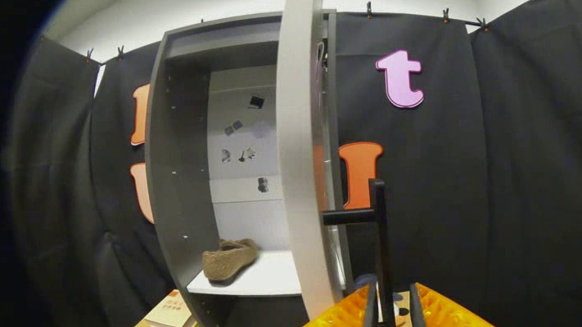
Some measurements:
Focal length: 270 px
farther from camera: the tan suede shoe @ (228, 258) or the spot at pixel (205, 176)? the spot at pixel (205, 176)
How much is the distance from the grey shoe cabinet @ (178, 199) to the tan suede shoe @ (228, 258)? 7.3 inches
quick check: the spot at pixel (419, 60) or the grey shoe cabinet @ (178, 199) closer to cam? the grey shoe cabinet @ (178, 199)
